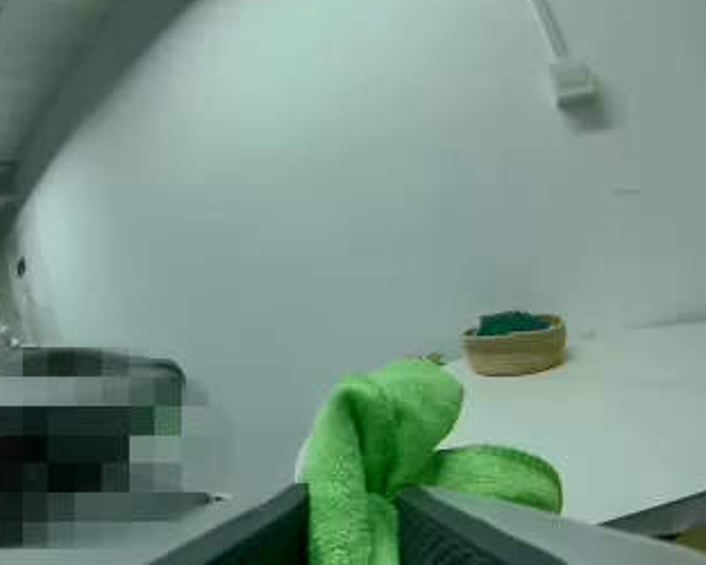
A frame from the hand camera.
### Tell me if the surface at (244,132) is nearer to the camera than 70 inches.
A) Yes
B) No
A) Yes

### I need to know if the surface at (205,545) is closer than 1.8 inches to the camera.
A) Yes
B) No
B) No

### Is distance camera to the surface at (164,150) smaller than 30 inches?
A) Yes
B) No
B) No

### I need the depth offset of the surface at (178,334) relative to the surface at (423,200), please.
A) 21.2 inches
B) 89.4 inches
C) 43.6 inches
A) 21.2 inches

